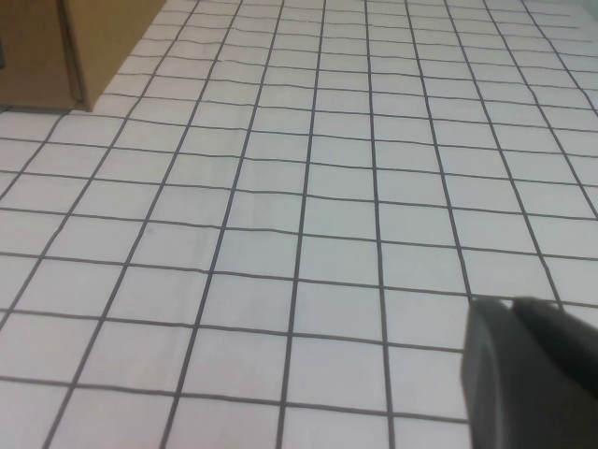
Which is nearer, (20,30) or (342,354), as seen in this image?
(342,354)

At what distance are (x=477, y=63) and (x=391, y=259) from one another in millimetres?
303

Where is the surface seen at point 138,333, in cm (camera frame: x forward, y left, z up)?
(28.1, 7.6, -5.1)

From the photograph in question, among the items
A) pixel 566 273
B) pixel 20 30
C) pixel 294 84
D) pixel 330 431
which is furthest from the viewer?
pixel 294 84

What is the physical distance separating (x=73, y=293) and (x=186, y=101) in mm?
217

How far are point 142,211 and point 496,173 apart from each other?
0.800ft

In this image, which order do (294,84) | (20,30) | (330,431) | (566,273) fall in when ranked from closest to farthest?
(330,431) → (566,273) → (20,30) → (294,84)

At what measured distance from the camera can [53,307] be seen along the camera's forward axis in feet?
0.96

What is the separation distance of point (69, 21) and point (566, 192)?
1.183 ft

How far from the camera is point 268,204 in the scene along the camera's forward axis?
36.3 centimetres

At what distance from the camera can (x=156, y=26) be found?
0.58 metres

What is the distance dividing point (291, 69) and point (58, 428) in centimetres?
37.3

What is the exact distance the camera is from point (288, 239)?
33.7 cm

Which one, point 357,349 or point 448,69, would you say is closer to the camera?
point 357,349

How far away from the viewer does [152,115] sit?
0.44 meters

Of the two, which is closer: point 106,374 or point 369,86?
point 106,374

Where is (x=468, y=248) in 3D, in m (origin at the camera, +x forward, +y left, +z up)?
(0.338, -0.106, -0.010)

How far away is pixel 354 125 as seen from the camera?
444 millimetres

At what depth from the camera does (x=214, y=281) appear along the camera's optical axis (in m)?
0.31

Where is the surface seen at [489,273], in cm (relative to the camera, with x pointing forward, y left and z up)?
(32.3, -11.2, -2.4)

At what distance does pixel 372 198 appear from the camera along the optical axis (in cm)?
37.2

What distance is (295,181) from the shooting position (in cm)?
38.3

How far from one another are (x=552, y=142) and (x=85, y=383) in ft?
1.21
